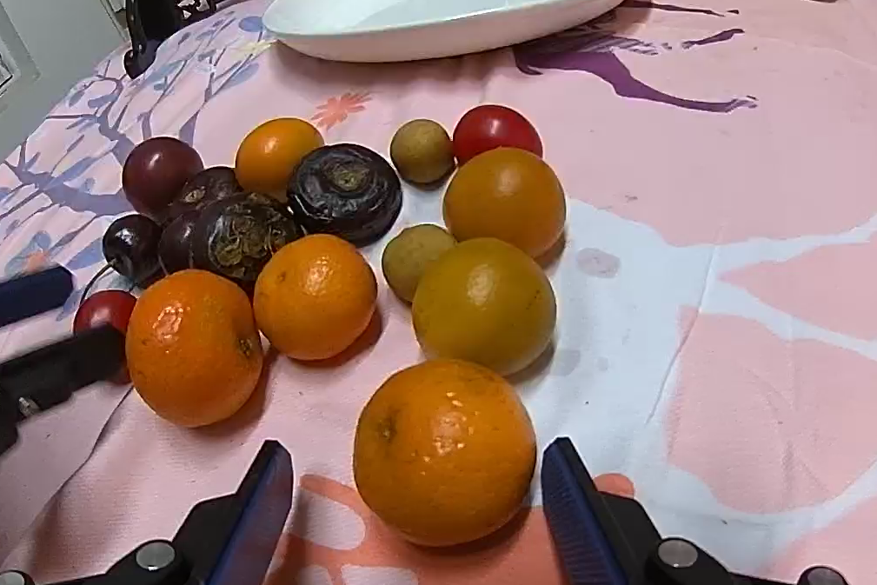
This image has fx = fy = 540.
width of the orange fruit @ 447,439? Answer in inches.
1.5
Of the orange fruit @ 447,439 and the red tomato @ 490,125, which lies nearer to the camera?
orange fruit
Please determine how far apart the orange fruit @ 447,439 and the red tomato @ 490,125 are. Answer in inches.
4.9
